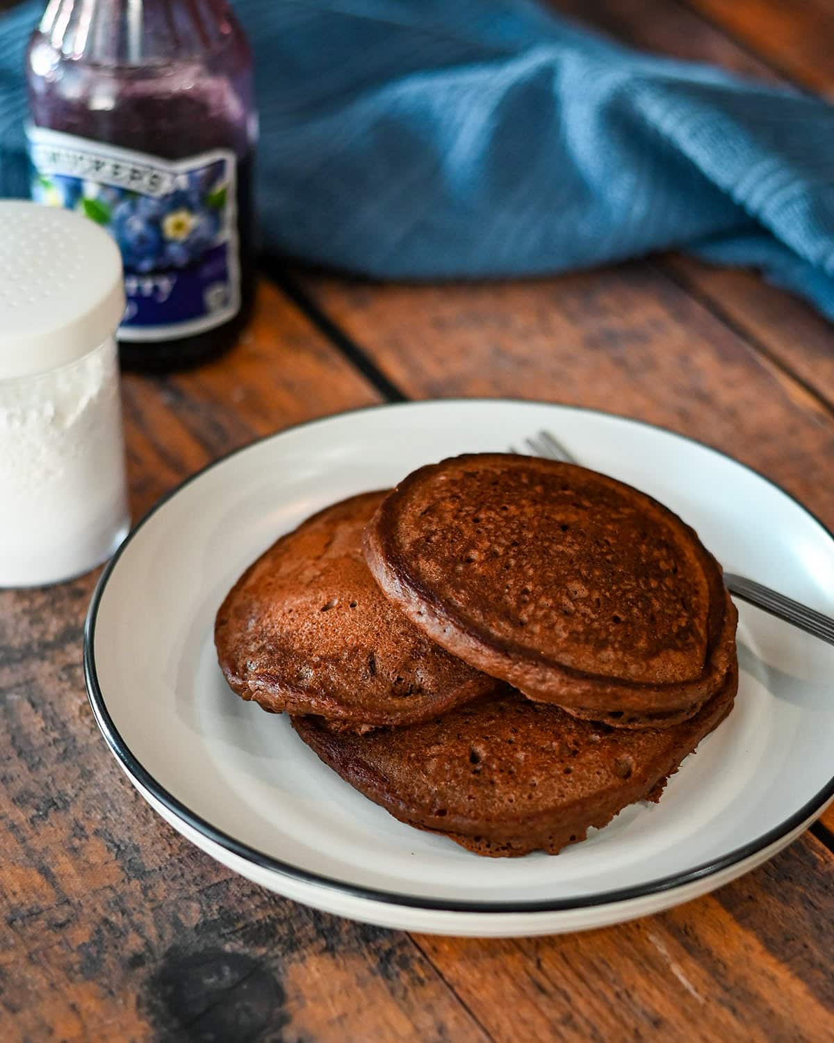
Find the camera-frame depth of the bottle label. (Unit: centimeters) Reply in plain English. Looks like 65.1 cm.
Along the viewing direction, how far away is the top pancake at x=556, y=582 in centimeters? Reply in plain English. Depth: 49.2 cm.
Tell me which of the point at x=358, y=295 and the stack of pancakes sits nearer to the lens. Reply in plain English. The stack of pancakes, I think.
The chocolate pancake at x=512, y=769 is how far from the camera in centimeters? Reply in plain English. The camera is 48.1 cm from the chocolate pancake at x=512, y=769.
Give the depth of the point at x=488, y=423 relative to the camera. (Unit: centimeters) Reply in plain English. Looks like 63.0 cm.
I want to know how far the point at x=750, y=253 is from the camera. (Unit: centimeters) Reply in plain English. The camera is 78.4 cm from the point at x=750, y=253.
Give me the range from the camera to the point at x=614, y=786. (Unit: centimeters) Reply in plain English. About 47.7 cm from the camera.
